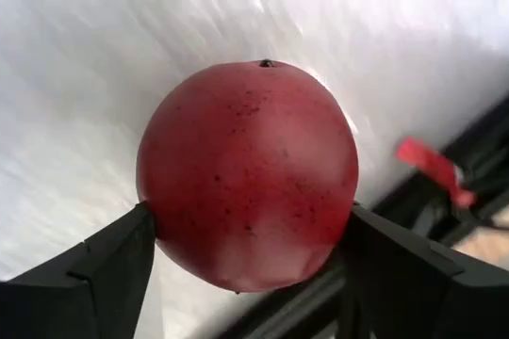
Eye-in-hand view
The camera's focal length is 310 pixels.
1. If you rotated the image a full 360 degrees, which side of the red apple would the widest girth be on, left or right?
left
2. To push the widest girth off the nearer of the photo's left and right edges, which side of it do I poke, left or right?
right
